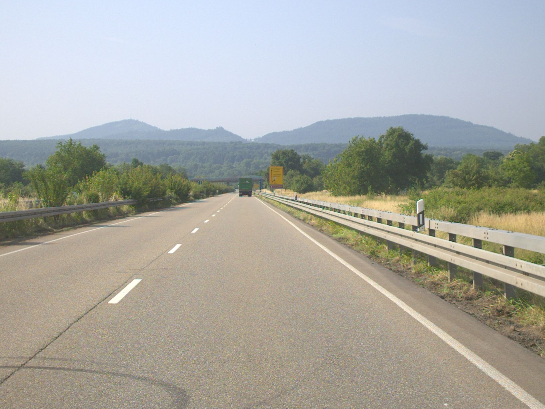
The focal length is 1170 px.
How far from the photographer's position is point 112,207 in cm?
5994

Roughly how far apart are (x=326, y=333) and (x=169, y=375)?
121 inches

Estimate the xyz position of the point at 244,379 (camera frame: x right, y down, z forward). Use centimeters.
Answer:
(-22, 137, 925)

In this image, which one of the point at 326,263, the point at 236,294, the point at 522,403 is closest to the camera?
the point at 522,403

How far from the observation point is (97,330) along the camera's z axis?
12.2 meters

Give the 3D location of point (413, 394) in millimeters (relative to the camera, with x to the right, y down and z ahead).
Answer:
(1043, 1399, 8671)

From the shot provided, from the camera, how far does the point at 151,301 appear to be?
49.9ft

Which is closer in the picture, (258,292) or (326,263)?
(258,292)

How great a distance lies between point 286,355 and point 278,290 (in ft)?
21.1

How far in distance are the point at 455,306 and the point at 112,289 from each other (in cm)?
513

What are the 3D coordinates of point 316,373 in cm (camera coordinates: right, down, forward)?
(36, 137, 959)

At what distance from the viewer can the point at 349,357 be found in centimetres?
1045

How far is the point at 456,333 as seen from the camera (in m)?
12.1

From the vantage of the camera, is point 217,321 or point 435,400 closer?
point 435,400

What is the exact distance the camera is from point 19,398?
8398 millimetres

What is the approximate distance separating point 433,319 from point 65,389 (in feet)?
19.0

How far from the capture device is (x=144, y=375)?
9541mm

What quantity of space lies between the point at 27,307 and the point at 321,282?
223 inches

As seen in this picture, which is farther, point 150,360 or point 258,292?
point 258,292

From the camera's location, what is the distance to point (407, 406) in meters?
8.17

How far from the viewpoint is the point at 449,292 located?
55.1 feet

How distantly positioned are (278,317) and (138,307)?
2010 mm

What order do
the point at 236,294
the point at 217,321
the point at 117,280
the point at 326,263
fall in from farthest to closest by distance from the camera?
1. the point at 326,263
2. the point at 117,280
3. the point at 236,294
4. the point at 217,321
